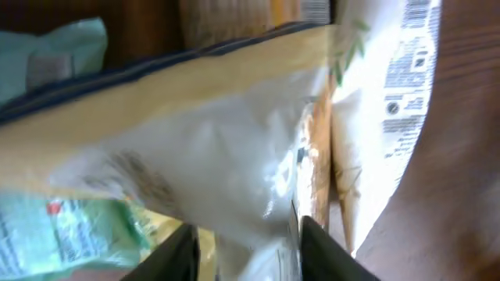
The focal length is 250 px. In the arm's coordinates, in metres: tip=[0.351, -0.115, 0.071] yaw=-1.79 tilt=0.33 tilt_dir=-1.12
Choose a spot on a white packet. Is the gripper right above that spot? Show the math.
White packet: at (386, 39)
Going straight down, the gripper lands at: (218, 161)
Gap right in the picture ~ 0.090 m
Gap up in the picture ~ 0.077 m
Picture right, in the arm's axes = (cos(yaw), sin(yaw)) = (cos(-1.79), sin(-1.79)) = (-0.217, -0.976)
Picture up, in the arm's axes = (-sin(yaw), cos(yaw)) = (0.976, -0.217)
Move = gap right * picture right + gap up * picture up = 0.090 * (-0.217, -0.976) + 0.077 * (0.976, -0.217) = (0.056, -0.105) m
New position = tip + move = (0.351, -0.115) + (0.056, -0.105) = (0.407, -0.220) m
Length of the move = sqrt(0.056**2 + (-0.105)**2) = 0.119 m
Lined up (within 0.02 m)? 0.119 >= 0.02, so no
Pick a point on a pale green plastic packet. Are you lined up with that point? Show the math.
Pale green plastic packet: at (42, 59)
Going straight down, the gripper lands at: (218, 161)
Gap right in the picture ~ -0.075 m
Gap up in the picture ~ 0.061 m
Picture right, in the arm's axes = (cos(yaw), sin(yaw)) = (cos(-1.79), sin(-1.79)) = (-0.217, -0.976)
Picture up, in the arm's axes = (-sin(yaw), cos(yaw)) = (0.976, -0.217)
Move = gap right * picture right + gap up * picture up = -0.075 * (-0.217, -0.976) + 0.061 * (0.976, -0.217) = (0.076, 0.060) m
New position = tip + move = (0.351, -0.115) + (0.076, 0.060) = (0.427, -0.055) m
Length of the move = sqrt(0.076**2 + 0.060**2) = 0.097 m
Lined up (within 0.02 m)? 0.097 >= 0.02, so no
